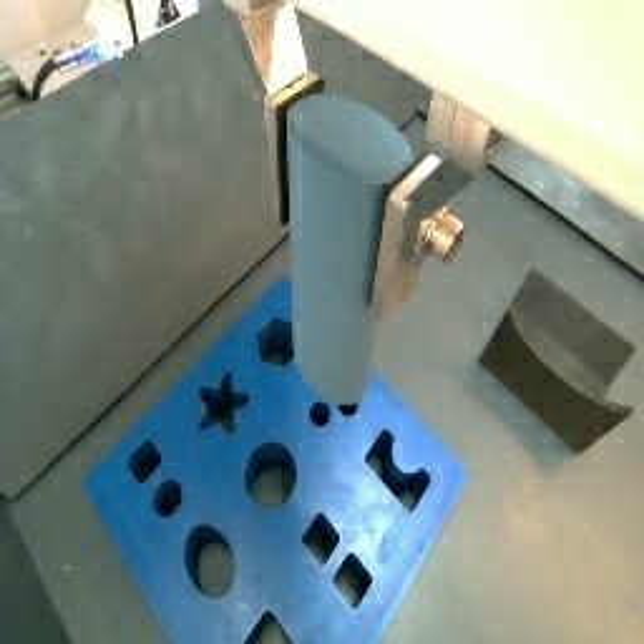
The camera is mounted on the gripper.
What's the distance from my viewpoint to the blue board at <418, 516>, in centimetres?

32.2 centimetres.

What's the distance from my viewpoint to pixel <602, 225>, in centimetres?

55.2 centimetres.

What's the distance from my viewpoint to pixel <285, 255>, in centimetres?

49.6 centimetres.

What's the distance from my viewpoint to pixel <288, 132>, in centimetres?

13.1 centimetres.

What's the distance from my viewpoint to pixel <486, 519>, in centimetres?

37.2 centimetres.

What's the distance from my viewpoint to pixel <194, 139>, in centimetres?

42.3 centimetres.

